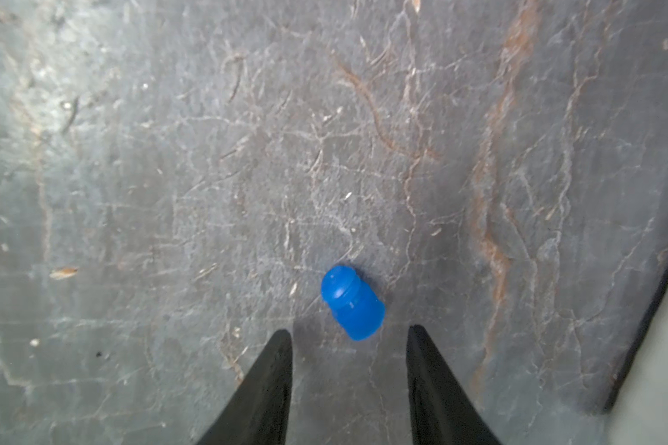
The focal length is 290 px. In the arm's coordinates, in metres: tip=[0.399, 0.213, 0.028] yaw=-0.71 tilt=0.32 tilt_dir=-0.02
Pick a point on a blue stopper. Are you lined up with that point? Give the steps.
Blue stopper: at (358, 309)
Spot straight below the gripper: (335, 317)
Error right in the picture ≈ 0.006 m
Error up in the picture ≈ 0.012 m
Picture right, in the arm's axes = (cos(yaw), sin(yaw)) = (cos(-0.71), sin(-0.71)) = (0.758, -0.652)
Picture up, in the arm's axes = (-sin(yaw), cos(yaw)) = (0.652, 0.758)
Move = error right × picture right + error up × picture up = 0.006 × (0.758, -0.652) + 0.012 × (0.652, 0.758) = (0.012, 0.005) m
Goal = tip + move = (0.399, 0.213) + (0.012, 0.005) = (0.411, 0.218) m
Distance to move = √(0.012² + 0.005²) = 0.013 m
Lined up (within 0.02 m)? 0.013 < 0.02, so yes
